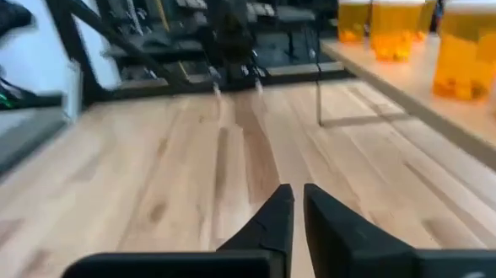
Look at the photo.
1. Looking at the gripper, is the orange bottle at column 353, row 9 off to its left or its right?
Right for the orange bottle at column 353, row 9.
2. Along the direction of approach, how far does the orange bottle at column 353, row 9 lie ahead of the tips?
Around 0.342 m forward.
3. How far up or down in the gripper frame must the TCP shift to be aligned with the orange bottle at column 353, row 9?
Shift 0.104 m up to line up.
